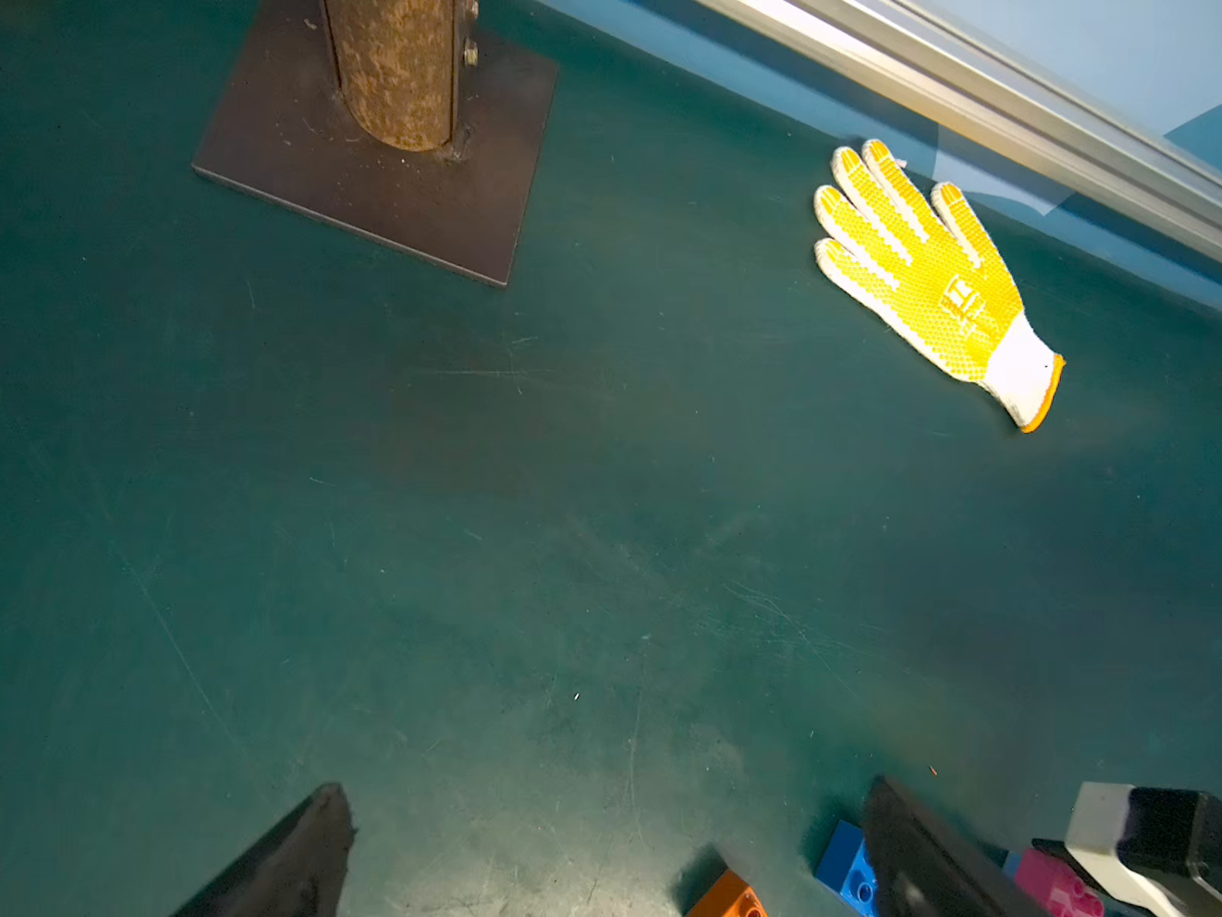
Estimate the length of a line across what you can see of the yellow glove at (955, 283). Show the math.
True size ≈ 20.3 cm
Edges: (843, 192), (1061, 369)
Size in pixels = √((1061 - 843)² + (369 - 192)²) = 281 px
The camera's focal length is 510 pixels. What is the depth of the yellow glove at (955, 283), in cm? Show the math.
Distance from the camera = focal length × true size / size in pixels = 510 × 20.3 / 281 = 36.8 cm
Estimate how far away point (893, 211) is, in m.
0.362
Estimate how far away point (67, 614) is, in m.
0.193
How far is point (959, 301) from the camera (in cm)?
36.4
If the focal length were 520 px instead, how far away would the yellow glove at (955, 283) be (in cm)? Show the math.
Distance from the camera = focal length × true size / size in pixels = 520 × 20.3 / 281 = 37.6 cm
